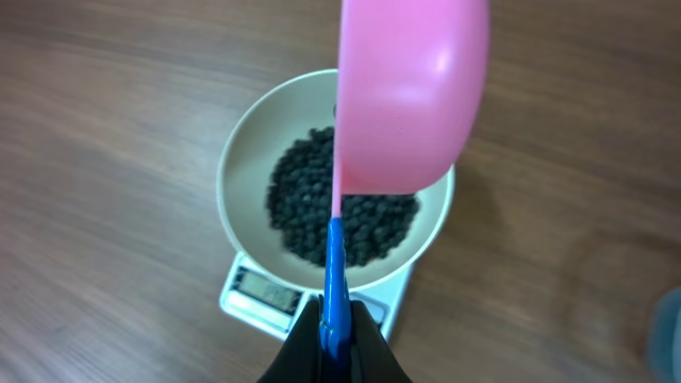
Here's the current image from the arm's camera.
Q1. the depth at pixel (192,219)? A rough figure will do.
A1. approximately 0.36 m

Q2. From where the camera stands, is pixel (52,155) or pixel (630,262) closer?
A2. pixel (630,262)

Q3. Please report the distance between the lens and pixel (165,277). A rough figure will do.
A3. approximately 0.35 m

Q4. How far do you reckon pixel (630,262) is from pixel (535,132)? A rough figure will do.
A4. approximately 0.14 m

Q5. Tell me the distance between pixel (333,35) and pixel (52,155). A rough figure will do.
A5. approximately 0.37 m

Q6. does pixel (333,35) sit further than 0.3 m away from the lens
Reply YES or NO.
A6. YES

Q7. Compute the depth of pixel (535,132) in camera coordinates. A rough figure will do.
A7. approximately 0.33 m

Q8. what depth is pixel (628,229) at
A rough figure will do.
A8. approximately 0.30 m

